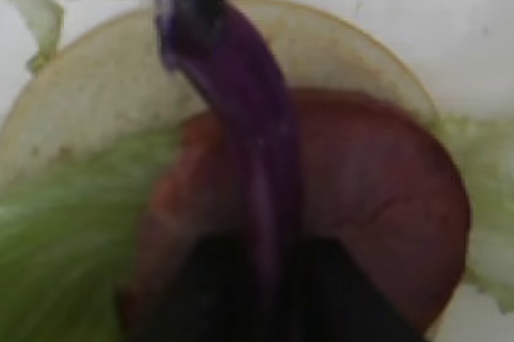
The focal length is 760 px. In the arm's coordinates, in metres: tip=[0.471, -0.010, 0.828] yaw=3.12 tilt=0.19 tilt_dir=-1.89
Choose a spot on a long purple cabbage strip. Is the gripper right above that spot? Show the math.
Long purple cabbage strip: at (209, 41)
Going straight down, the gripper lands at: (271, 293)
Offset right in the picture: about -0.009 m
Offset up in the picture: about 0.041 m
Picture right, in the arm's axes = (cos(yaw), sin(yaw)) = (cos(3.12), sin(3.12)) = (-1.000, 0.022)
Picture up, in the arm's axes = (-sin(yaw), cos(yaw)) = (-0.022, -1.000)
Move = offset right * picture right + offset up * picture up = -0.009 * (-1.000, 0.022) + 0.041 * (-0.022, -1.000) = (0.008, -0.041) m
Goal = tip + move = (0.471, -0.010) + (0.008, -0.041) = (0.479, -0.051) m
Distance to move = sqrt(0.008^2 + (-0.041)^2) = 0.042 m
Lined up (within 0.02 m)? 0.042 >= 0.02, so no
